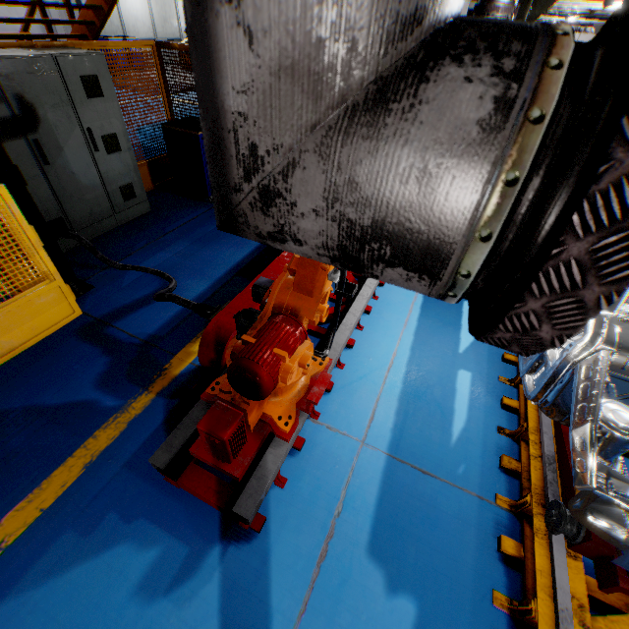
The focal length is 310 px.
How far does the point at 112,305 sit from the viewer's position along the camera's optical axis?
384 centimetres

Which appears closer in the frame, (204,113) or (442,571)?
(204,113)

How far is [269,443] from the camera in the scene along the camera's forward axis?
2461 mm

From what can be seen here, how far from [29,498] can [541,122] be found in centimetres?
344

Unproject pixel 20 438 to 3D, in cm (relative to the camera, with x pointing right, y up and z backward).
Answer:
(-245, -103, -262)

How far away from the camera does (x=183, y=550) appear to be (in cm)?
215

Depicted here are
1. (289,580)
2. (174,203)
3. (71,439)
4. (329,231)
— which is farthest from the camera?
(174,203)

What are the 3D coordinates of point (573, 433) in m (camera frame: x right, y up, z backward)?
(1.55, -0.71, -1.88)

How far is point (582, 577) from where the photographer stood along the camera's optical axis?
6.60 feet

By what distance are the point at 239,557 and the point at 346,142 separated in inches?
102

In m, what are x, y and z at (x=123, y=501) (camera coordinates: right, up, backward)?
(-1.42, -1.39, -2.34)

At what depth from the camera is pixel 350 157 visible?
19.7 inches

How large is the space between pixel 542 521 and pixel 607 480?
2.47 ft

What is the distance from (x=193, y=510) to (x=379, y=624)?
4.71 feet

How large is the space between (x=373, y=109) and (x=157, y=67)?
281 inches

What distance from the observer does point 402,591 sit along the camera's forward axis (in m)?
2.07

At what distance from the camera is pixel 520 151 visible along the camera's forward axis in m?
0.42

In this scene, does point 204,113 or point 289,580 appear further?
point 289,580

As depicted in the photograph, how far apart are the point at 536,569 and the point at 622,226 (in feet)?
8.65

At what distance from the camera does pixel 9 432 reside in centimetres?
264

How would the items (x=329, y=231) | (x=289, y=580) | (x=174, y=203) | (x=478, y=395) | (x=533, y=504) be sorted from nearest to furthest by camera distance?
1. (x=329, y=231)
2. (x=289, y=580)
3. (x=533, y=504)
4. (x=478, y=395)
5. (x=174, y=203)

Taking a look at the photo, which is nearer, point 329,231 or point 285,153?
point 285,153

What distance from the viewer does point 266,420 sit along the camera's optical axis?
7.91 feet
